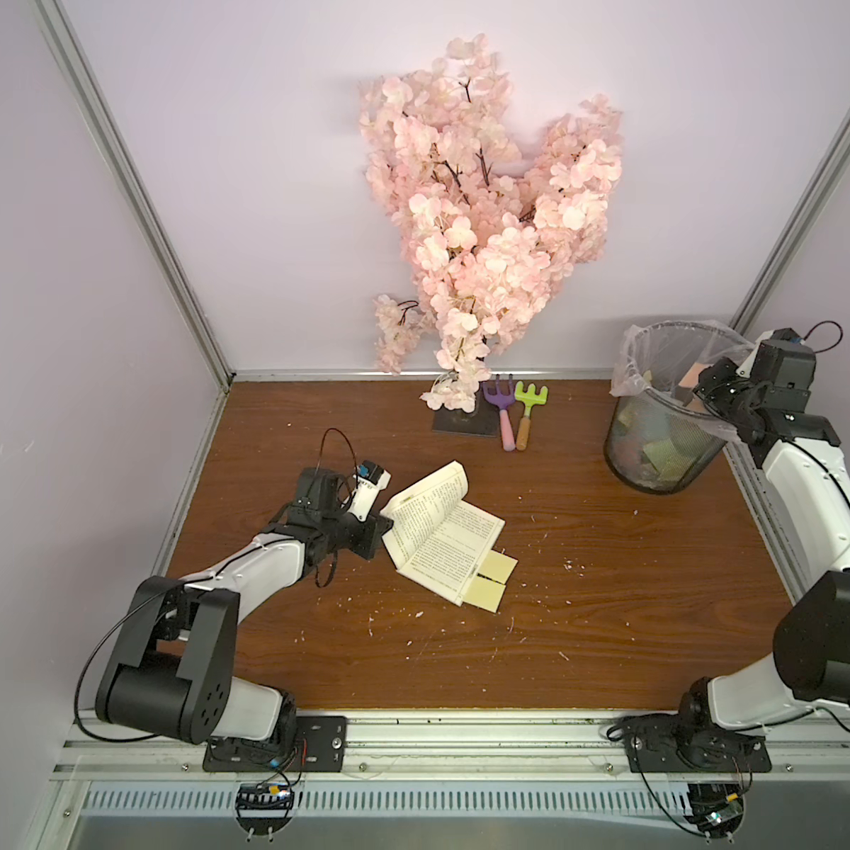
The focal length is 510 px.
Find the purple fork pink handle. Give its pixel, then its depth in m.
(500, 399), 1.184 m
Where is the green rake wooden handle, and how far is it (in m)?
(529, 397), 1.196 m
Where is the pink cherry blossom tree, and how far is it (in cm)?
(476, 244), 67.4 cm
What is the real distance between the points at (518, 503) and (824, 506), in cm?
56.4
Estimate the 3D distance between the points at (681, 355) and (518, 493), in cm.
40.8
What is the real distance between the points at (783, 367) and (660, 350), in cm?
37.4
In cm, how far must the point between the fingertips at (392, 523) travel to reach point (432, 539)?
8.8
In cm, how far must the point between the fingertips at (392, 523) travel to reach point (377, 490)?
10.6
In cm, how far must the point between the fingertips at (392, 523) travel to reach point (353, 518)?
11.6
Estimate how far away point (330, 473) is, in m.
0.773
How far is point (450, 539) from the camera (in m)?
0.954
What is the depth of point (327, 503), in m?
0.755
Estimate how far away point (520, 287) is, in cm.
69.5
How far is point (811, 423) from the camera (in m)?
0.590
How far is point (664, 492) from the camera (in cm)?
101.1
